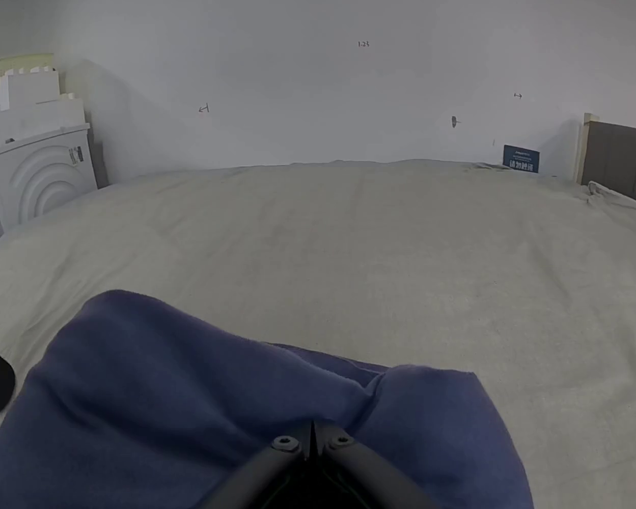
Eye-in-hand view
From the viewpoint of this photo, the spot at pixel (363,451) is 2.8 inches away.
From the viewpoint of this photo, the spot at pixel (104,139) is 45.3 inches away.
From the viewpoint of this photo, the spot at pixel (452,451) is 3.2 inches away.
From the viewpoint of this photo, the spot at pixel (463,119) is 37.6 inches away.
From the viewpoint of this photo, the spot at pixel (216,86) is 40.2 inches away.
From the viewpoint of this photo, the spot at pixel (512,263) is 10.2 inches away.
